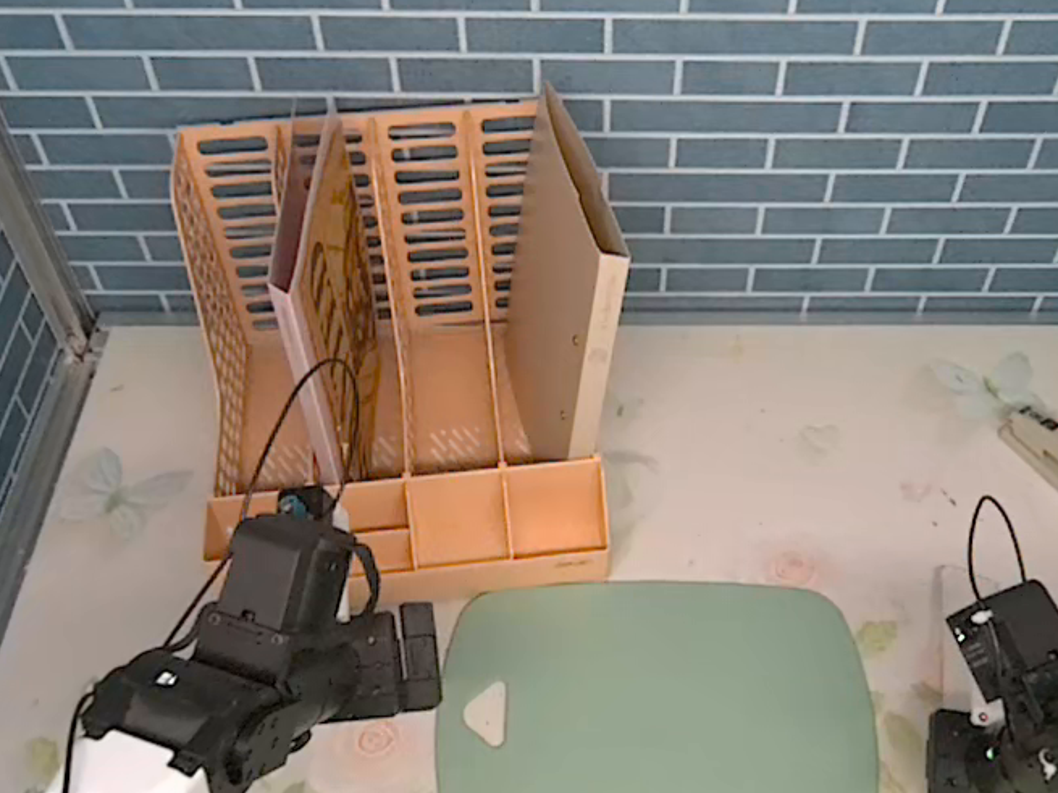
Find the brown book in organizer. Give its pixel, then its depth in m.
(320, 265), 0.901 m
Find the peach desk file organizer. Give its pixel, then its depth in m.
(414, 327), 1.206 m
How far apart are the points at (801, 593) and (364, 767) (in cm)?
39.2
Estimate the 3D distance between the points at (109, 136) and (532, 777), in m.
0.690
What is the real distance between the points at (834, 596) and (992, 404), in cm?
28.7
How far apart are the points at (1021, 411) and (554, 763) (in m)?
0.553
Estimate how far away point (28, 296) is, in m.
1.200
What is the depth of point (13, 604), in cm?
102.8
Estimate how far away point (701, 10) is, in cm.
99.7
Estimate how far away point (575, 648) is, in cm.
99.6
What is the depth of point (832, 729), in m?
0.951
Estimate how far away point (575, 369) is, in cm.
93.3
